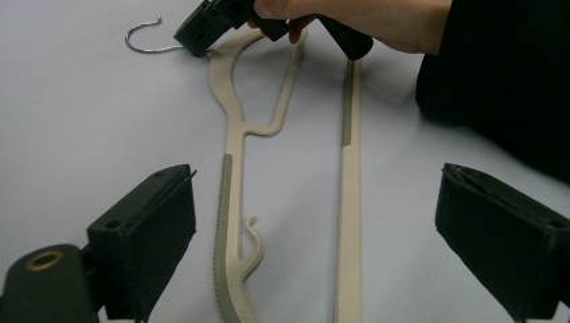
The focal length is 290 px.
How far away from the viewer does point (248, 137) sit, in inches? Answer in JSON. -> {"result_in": 7.6}
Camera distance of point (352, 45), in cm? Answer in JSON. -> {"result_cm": 22.6}
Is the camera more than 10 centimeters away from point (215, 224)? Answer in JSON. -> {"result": true}
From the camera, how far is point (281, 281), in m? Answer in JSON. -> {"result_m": 0.138}
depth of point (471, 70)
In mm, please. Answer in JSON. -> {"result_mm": 181}
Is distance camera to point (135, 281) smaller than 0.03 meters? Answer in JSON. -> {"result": false}
